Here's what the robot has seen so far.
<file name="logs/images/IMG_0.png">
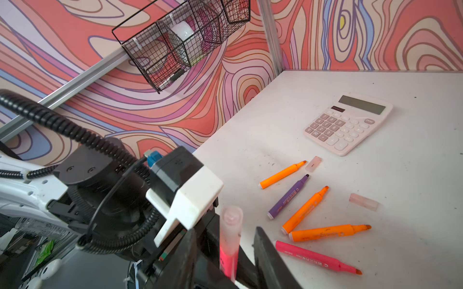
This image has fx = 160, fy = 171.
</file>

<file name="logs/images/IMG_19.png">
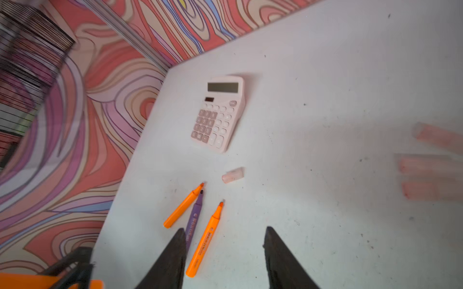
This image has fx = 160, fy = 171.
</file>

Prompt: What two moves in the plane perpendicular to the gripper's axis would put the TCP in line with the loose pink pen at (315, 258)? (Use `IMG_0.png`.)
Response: The gripper is lined up with the loose pink pen at (315, 258) once it moves 15.0 centimetres to the right and 17.8 centimetres down.

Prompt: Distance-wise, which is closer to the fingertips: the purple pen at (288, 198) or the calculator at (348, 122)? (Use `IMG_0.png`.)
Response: In the comparison of the purple pen at (288, 198) and the calculator at (348, 122), the gripper's nearest is the purple pen.

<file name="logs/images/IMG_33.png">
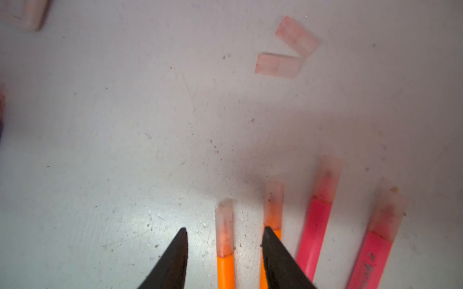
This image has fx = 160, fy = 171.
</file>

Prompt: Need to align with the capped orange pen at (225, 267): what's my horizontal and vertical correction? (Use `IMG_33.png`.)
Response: The sideways and vertical offset from the gripper's axis to the capped orange pen at (225, 267) is 0.5 centimetres to the right and 6.3 centimetres down.

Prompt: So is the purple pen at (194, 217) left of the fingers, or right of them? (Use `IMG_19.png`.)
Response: To grasp the purple pen at (194, 217), the jaws have to slide left.

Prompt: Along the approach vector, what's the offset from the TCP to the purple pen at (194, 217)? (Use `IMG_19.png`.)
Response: Along the tool axis, the purple pen at (194, 217) sits beyond the tool tip by 14.7 centimetres.

